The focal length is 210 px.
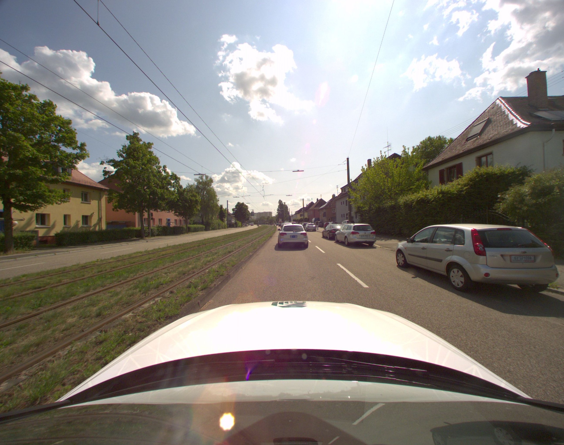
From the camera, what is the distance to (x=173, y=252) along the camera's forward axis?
10.9 meters

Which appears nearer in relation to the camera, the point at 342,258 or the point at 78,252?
the point at 342,258

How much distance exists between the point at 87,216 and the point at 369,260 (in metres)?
33.0

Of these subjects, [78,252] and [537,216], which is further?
[78,252]

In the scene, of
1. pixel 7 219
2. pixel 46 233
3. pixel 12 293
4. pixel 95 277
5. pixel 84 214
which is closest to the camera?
pixel 12 293

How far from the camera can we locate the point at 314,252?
10.8 metres

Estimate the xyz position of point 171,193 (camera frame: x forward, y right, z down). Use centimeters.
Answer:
(3163, -1710, -406)

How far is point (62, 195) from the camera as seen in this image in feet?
53.2

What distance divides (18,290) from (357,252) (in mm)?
11310

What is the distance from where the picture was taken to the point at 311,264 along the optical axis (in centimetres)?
750

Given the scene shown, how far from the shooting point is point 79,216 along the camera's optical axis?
24644mm

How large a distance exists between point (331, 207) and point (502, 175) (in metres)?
48.9

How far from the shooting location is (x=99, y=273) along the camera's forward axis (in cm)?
612

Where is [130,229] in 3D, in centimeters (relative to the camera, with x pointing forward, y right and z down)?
(2745, -2026, 104)

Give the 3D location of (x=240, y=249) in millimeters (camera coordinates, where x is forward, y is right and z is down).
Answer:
(11487, -2471, 1516)

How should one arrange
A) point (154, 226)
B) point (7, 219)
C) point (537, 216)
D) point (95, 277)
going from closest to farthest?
point (95, 277) < point (537, 216) < point (7, 219) < point (154, 226)

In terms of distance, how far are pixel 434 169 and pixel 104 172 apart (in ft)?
117

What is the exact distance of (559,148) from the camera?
13026mm

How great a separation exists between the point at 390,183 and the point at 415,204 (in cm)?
560

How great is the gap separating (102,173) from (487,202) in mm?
35286

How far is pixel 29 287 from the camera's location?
494 cm

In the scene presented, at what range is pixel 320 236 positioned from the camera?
2231 cm

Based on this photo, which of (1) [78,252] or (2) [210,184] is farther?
(2) [210,184]
